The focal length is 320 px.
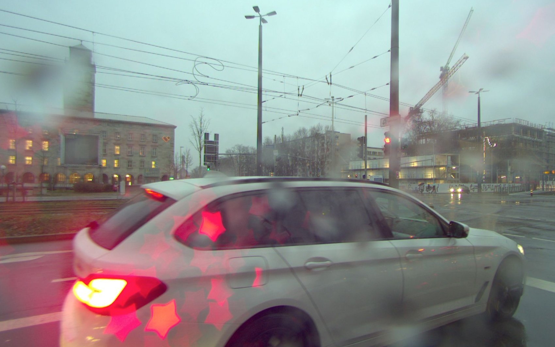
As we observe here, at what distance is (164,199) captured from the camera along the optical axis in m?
1.99

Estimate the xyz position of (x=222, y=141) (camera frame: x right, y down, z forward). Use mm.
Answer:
(-431, -237, 2535)

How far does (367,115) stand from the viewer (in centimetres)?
1535

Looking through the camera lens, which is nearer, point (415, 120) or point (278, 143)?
point (415, 120)

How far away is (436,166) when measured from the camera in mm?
74718

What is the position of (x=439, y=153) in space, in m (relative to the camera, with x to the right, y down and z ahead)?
(38.17, -4.60, 75.43)

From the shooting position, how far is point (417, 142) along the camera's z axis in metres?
14.6

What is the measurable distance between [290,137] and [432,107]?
11336 millimetres

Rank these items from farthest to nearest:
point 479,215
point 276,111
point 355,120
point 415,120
point 276,111 → point 355,120 → point 415,120 → point 479,215

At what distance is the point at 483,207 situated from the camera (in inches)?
141

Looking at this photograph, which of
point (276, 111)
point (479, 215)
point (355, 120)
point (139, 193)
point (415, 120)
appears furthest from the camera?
point (276, 111)

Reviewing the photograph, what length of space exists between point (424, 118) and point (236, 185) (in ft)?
46.2

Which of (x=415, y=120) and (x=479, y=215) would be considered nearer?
(x=479, y=215)

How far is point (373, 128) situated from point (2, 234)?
545 inches

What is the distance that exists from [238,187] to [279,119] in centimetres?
2166

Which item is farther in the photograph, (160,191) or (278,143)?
(278,143)

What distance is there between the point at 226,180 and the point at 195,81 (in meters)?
0.67

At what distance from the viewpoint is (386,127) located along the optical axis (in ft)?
49.4

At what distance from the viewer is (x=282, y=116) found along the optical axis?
929 inches

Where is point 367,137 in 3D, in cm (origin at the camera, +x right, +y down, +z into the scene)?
(430, -165, 1543)

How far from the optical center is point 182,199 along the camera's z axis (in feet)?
6.51

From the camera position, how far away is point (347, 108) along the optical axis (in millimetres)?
15516

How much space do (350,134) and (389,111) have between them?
2.03m
